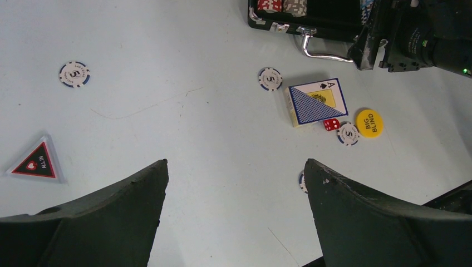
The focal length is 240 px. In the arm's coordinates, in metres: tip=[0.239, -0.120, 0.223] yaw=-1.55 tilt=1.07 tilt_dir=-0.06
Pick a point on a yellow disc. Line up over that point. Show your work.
Yellow disc: pixel (369, 122)
Spot straight below the gripper: (215, 174)
Error right in the picture: about 0.264 m
Error up in the picture: about 0.087 m
Picture right, in the arm's axes = (cos(yaw), sin(yaw)) = (cos(-1.55), sin(-1.55)) = (0.021, -1.000)
Picture up, in the arm's axes = (-sin(yaw), cos(yaw)) = (1.000, 0.021)
Move = error right * picture right + error up * picture up = 0.264 * (0.021, -1.000) + 0.087 * (1.000, 0.021) = (0.093, -0.262) m
Target = tip + move = (0.239, -0.120) + (0.093, -0.262) = (0.332, -0.382) m
Distance to move = sqrt(0.093^2 + (-0.262)^2) = 0.278 m
Lined up to begin with (within 0.02 m)? 0.278 >= 0.02, so no
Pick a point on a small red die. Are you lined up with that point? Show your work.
Small red die: pixel (332, 123)
Spot straight below the gripper: (215, 174)
Error right in the picture: about 0.190 m
Error up in the picture: about 0.081 m
Picture right, in the arm's axes = (cos(yaw), sin(yaw)) = (cos(-1.55), sin(-1.55)) = (0.021, -1.000)
Picture up, in the arm's axes = (-sin(yaw), cos(yaw)) = (1.000, 0.021)
Move = error right * picture right + error up * picture up = 0.190 * (0.021, -1.000) + 0.081 * (1.000, 0.021) = (0.085, -0.188) m
Target = tip + move = (0.239, -0.120) + (0.085, -0.188) = (0.324, -0.308) m
Distance to move = sqrt(0.085^2 + (-0.188)^2) = 0.206 m
Lined up (within 0.02 m)? 0.206 >= 0.02, so no
